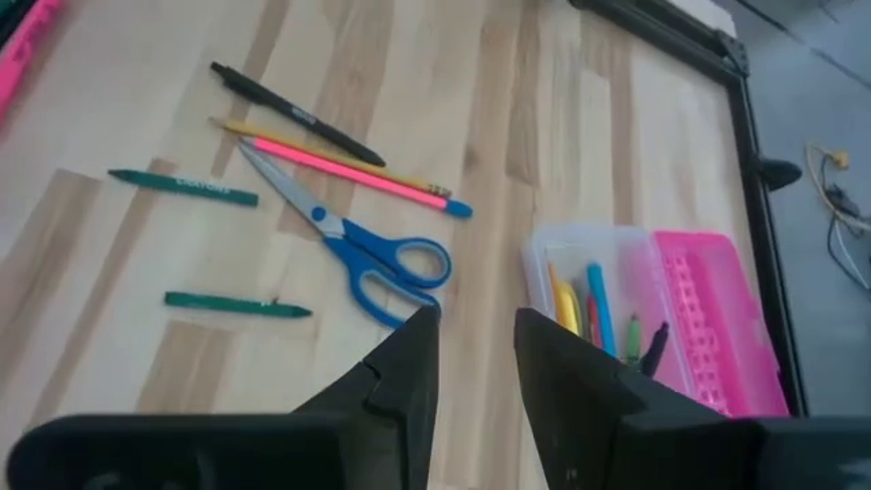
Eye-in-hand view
(1) Distance of the yellow pencil @ (294, 140) from the gripper fingertips? Use millimeters.
Solution: 271 mm
